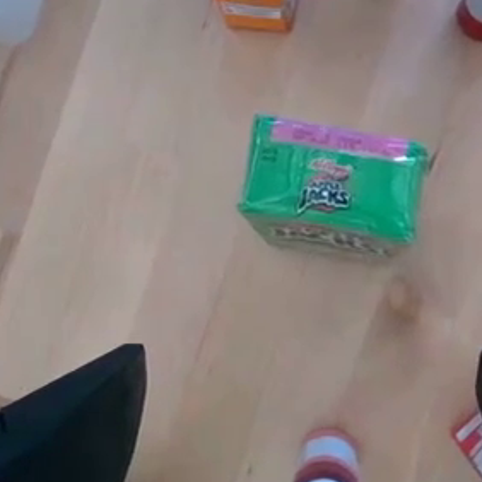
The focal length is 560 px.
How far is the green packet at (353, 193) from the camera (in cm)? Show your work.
Actual size ≈ 6.9 cm
Edge pixels: (247, 176), (419, 205)
Size in pixels = √((419 - 247)² + (205 - 176)²) = 174 px
Distance from the camera = focal length × actual size / size in pixels = 560 × 6.9 / 174 = 22.2 cm
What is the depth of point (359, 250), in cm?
28.6
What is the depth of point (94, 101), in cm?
36.5
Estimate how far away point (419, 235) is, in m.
0.331
